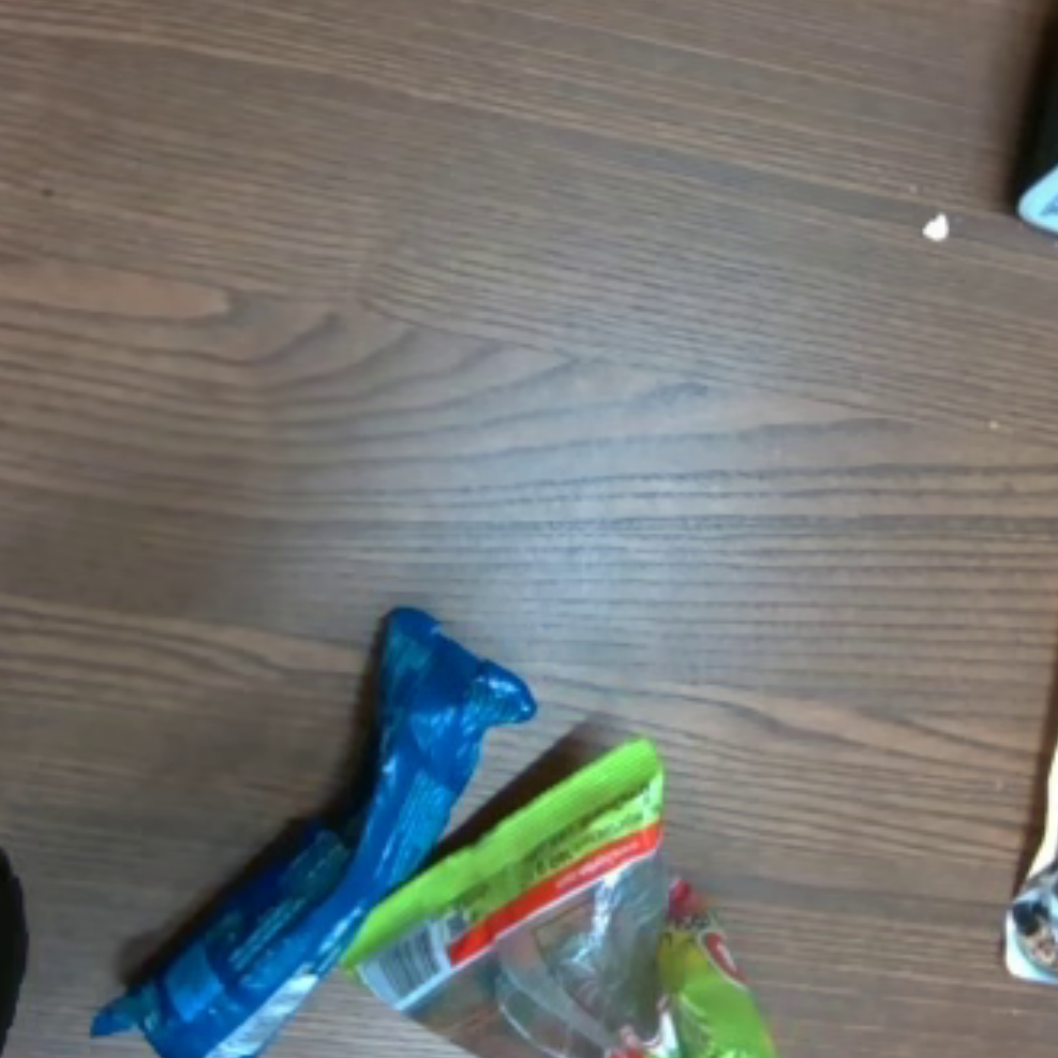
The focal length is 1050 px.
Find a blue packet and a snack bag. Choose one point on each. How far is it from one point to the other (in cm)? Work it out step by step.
Blue packet: at (220, 995), depth ≈ 34.1 cm
Snack bag: at (541, 950), depth ≈ 34.5 cm
Difference in the image plane ≈ 10.7 cm
Depth difference = 34.5 - 34.1 = 0.4 cm
Distance = √(difference in the image plane² + depth difference²) = √(10.7² + 0.4²) = 10.7 cm
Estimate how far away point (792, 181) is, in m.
0.426
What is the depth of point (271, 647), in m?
0.385
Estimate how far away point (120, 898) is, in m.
0.373
